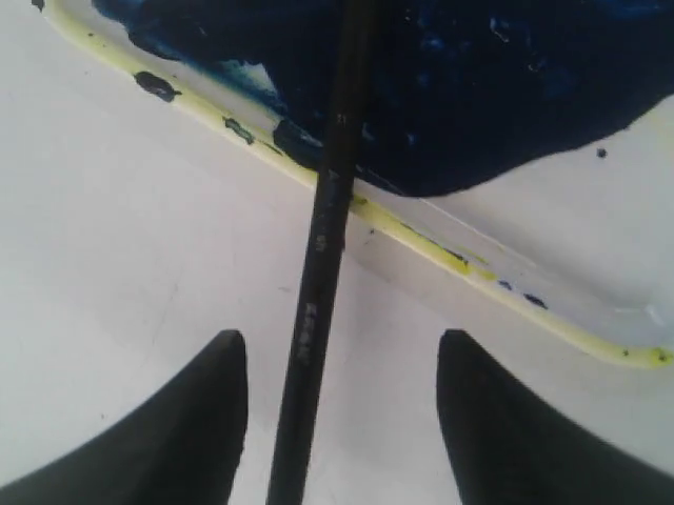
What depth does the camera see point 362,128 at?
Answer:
7.1 inches or so.
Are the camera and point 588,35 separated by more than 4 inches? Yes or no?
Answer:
yes
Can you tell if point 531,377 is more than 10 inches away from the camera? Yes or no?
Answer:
no
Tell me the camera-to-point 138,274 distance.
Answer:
About 7.0 inches.
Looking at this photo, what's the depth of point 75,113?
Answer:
It's roughly 7.5 inches from the lens.
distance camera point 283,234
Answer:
Maybe 7.1 inches.
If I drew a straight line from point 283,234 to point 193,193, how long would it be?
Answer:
1.4 inches
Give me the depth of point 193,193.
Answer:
7.2 inches, roughly.
